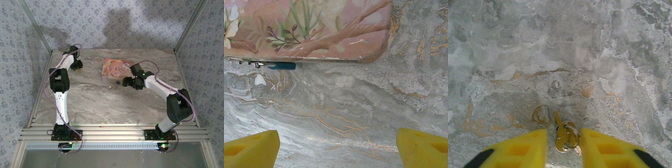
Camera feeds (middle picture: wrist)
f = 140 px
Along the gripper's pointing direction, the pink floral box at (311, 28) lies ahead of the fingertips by 1.0 inches.
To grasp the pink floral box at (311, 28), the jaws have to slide left.
